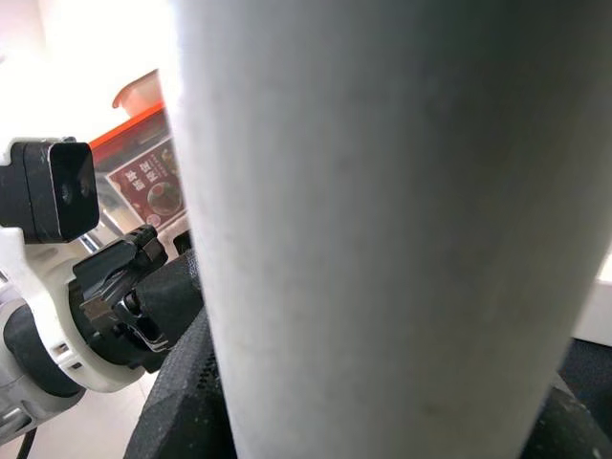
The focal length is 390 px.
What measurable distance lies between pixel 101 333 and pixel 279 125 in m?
0.14

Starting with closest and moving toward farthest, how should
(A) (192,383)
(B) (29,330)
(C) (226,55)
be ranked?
(C) (226,55) → (A) (192,383) → (B) (29,330)

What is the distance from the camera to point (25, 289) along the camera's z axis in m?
0.14

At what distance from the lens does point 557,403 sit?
65 millimetres

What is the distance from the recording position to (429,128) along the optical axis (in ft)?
0.13

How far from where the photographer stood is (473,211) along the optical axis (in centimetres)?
4.2

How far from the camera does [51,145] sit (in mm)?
146

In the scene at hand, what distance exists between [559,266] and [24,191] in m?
0.17

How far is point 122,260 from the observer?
14.8 centimetres

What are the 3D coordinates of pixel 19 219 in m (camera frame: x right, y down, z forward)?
(-0.101, -0.003, 0.135)

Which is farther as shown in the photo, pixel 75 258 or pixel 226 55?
pixel 75 258

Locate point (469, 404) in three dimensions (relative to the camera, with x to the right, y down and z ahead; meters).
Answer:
(0.023, 0.025, 0.054)

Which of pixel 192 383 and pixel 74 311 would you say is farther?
pixel 74 311

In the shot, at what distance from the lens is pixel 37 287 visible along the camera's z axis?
0.478ft

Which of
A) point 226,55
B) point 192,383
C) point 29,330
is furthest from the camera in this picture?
point 29,330

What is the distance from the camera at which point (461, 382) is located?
52mm

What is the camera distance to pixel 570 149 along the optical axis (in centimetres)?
4.1

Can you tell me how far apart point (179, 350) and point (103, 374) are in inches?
4.53

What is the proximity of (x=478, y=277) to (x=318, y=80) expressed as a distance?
0.03 metres

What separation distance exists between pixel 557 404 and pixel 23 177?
17.6 centimetres

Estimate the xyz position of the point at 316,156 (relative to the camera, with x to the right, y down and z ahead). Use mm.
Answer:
(1, -8, 42)

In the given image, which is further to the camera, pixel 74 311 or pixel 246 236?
pixel 74 311
